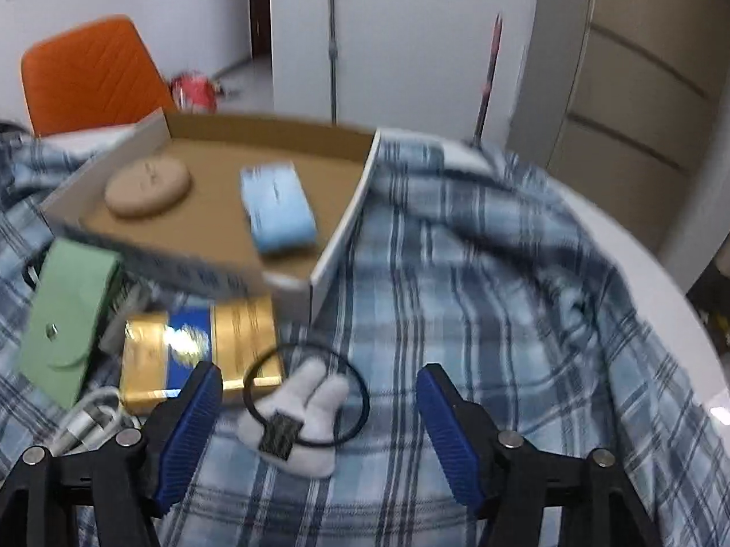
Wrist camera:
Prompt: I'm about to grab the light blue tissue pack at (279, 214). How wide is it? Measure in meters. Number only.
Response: 0.041

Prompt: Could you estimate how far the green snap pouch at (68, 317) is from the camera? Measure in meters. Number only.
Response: 0.169

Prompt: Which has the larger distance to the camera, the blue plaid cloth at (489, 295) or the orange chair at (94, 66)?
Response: orange chair

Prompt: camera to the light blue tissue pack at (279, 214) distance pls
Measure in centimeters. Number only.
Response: 22.7

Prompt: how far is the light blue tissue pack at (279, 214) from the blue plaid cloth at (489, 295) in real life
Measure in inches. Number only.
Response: 6.0

